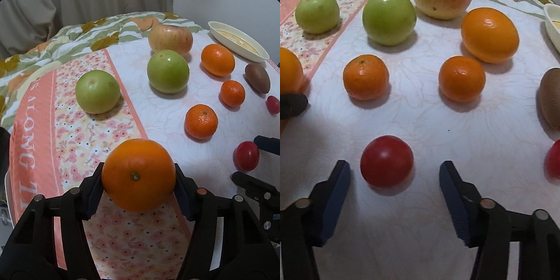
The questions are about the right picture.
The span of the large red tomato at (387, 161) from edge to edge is 3 cm.
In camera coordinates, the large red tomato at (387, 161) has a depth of 11 cm.
